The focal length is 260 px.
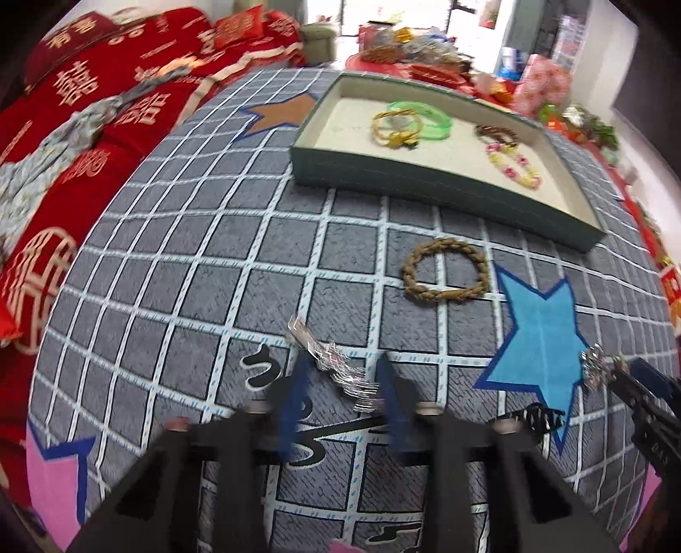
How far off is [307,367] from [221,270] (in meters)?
0.08

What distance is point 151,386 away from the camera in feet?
0.38

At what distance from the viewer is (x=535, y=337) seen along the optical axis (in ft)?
0.45

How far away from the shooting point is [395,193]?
0.18m

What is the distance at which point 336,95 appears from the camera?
25.6cm

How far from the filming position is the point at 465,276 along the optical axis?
156mm

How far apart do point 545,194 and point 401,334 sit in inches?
9.52

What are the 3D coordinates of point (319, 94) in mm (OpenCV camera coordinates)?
(-33, -271, 287)

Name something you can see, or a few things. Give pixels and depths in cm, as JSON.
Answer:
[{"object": "star hair clip", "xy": [330, 366], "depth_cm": 12.6}]

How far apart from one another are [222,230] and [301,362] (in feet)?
0.37

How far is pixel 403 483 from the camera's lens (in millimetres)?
100

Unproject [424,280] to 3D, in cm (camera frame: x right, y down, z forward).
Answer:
(4.9, -0.6, 15.4)

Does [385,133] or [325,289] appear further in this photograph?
[385,133]

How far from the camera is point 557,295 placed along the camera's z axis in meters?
0.15

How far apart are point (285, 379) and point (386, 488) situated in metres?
0.07

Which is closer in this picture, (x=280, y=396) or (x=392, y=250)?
(x=280, y=396)

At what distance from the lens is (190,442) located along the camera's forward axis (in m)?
0.06

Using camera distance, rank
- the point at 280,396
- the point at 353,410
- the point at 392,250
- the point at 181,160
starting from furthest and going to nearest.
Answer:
the point at 181,160
the point at 392,250
the point at 353,410
the point at 280,396
